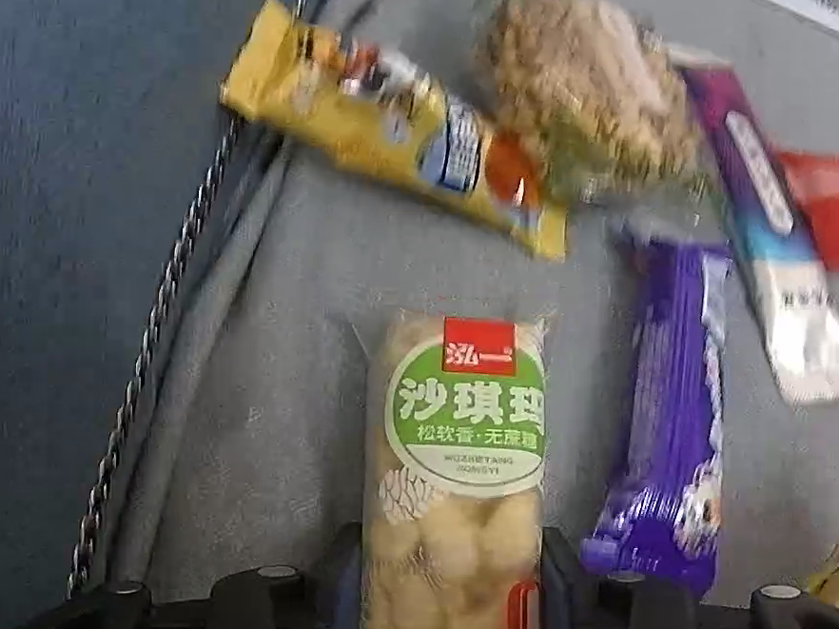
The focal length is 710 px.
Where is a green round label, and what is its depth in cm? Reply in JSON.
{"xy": [465, 430], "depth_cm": 14.4}
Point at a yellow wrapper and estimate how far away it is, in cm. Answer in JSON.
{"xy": [386, 121], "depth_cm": 19.3}
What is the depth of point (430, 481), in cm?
13.8
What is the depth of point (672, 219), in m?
0.233
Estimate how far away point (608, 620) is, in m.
0.097
